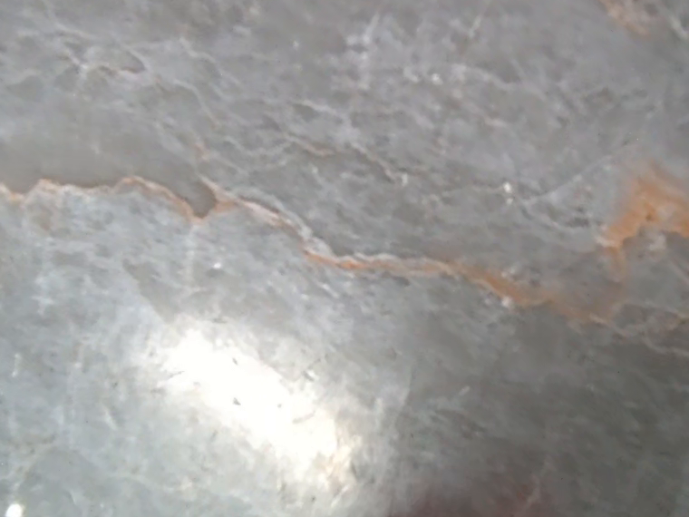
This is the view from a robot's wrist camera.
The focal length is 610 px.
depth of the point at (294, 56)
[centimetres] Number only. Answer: 9.4
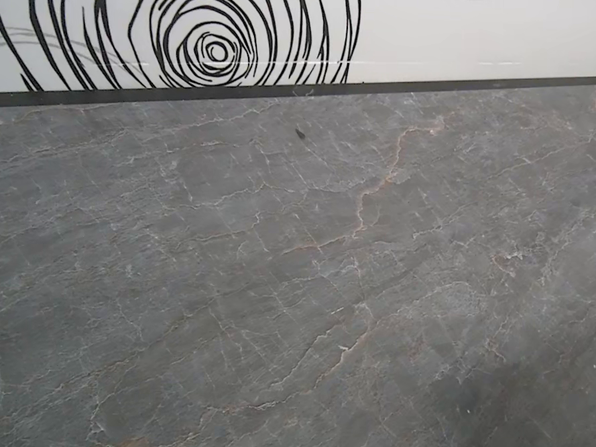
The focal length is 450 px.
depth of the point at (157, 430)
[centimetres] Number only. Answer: 29.5
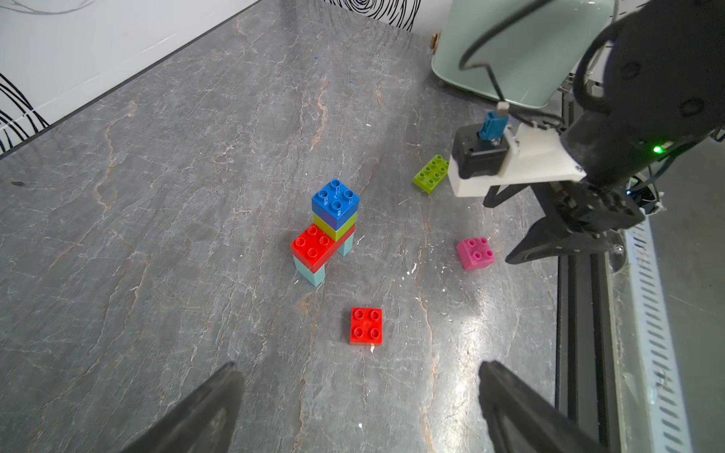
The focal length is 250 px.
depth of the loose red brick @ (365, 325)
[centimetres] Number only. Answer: 25.3
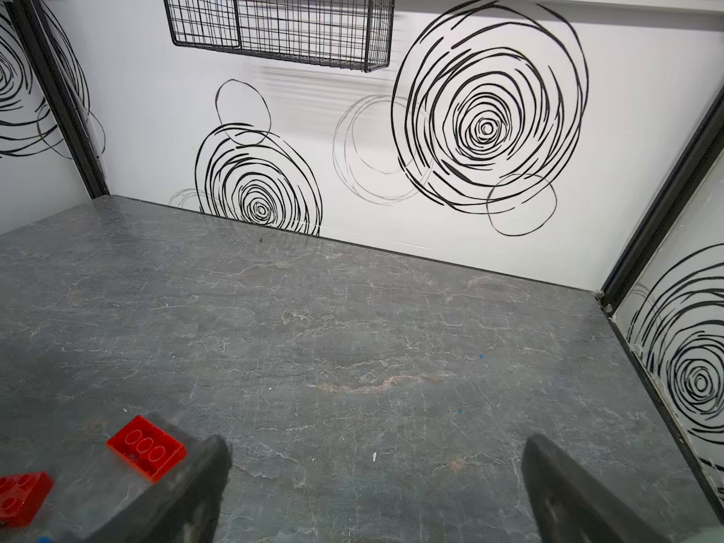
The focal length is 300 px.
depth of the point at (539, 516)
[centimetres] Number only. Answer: 8.3
